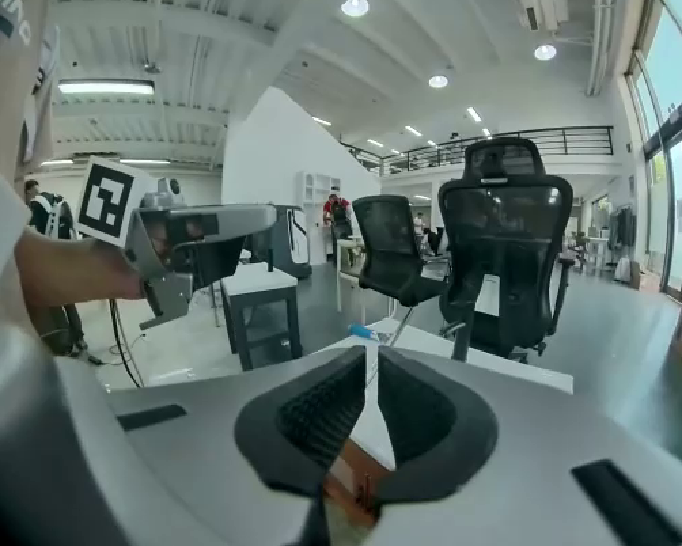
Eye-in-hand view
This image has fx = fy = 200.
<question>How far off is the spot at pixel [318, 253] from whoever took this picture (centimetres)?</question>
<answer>419.3 centimetres</answer>
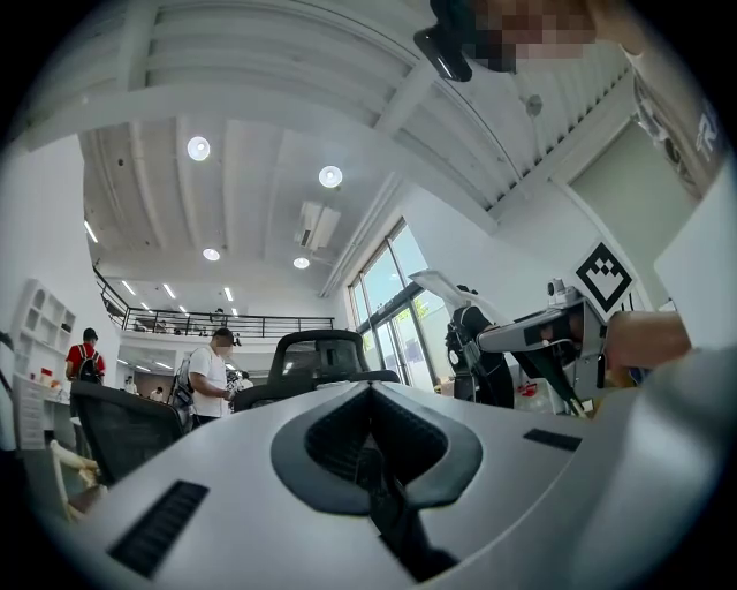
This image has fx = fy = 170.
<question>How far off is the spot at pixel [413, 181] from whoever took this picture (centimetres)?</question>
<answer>131.9 centimetres</answer>
